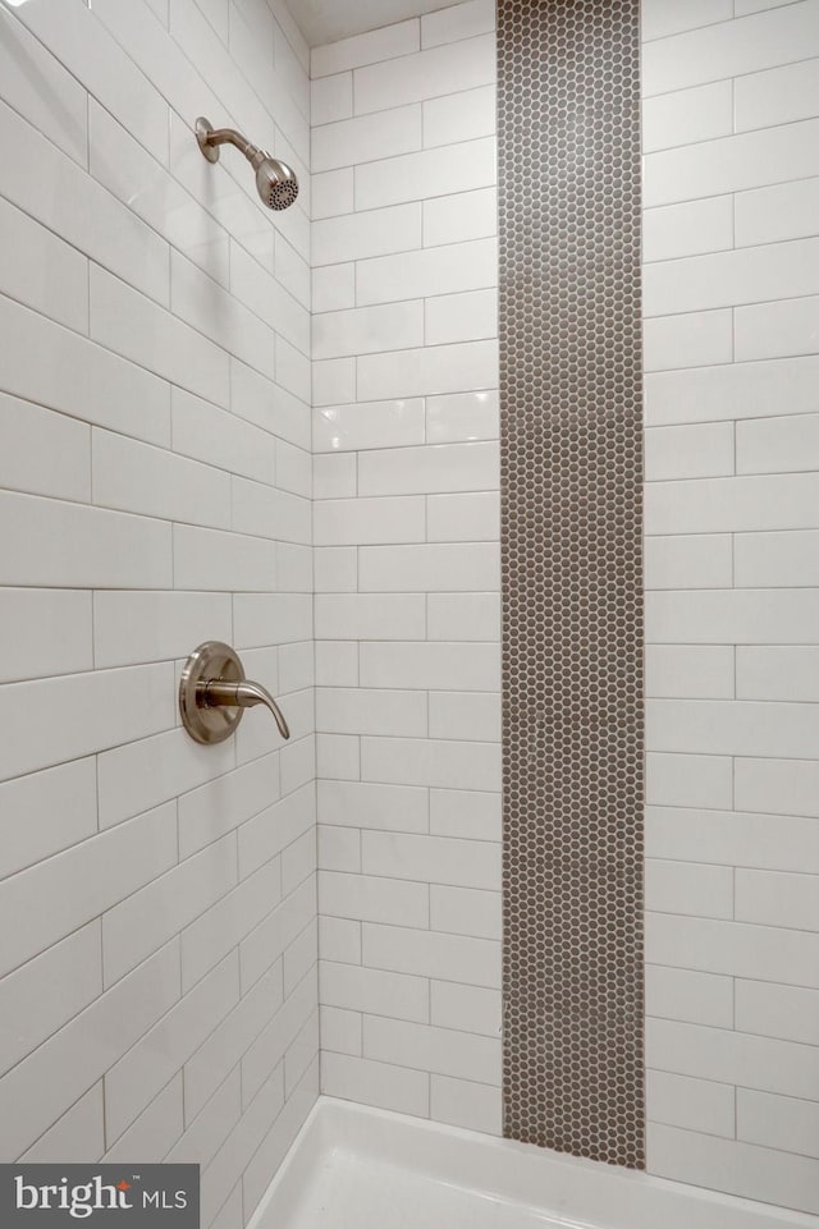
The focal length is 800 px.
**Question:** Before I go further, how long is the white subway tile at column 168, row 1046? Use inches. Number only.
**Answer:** 11.4

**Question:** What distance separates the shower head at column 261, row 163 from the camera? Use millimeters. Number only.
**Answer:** 1159

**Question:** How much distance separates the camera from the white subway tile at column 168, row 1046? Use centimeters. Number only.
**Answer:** 110.7

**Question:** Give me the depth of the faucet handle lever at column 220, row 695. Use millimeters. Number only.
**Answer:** 1175

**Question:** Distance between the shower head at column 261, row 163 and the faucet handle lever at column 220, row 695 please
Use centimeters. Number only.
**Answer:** 77.1

